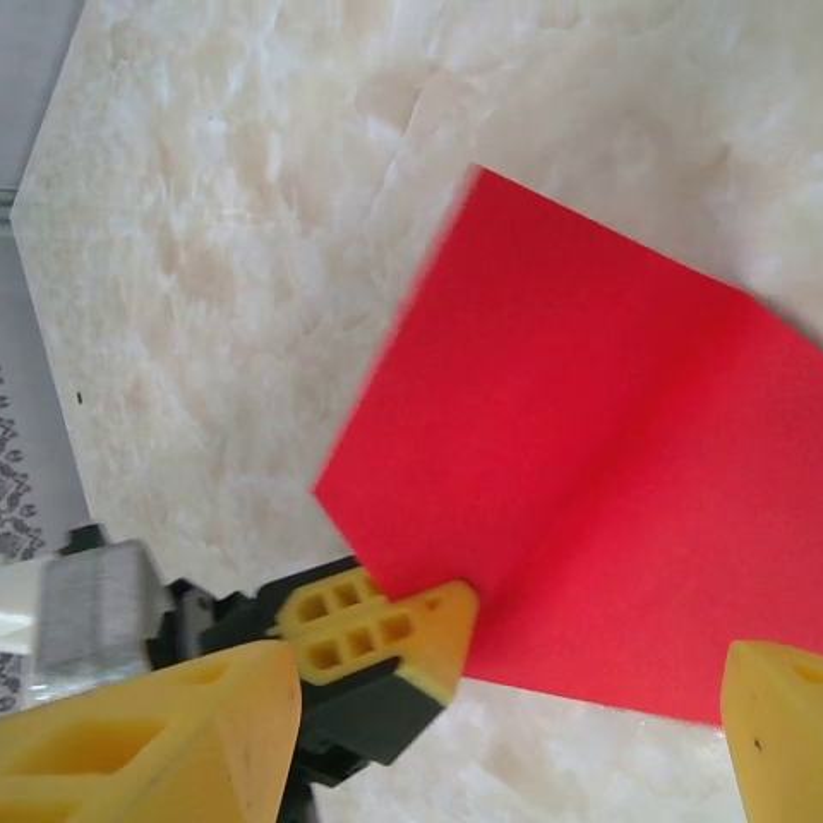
Along where the gripper points, the separation between its tips and the red paper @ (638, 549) is 0.101 m.
Relative to the end effector, the red paper falls on the right.
